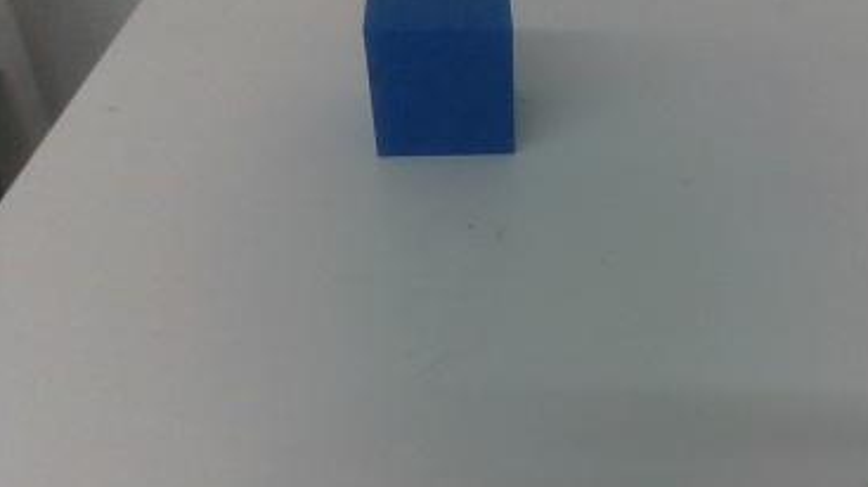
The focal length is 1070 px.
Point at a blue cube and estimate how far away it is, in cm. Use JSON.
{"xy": [441, 57], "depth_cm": 36.8}
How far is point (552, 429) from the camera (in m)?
0.290
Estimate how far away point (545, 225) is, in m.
0.362
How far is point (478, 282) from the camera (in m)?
0.338
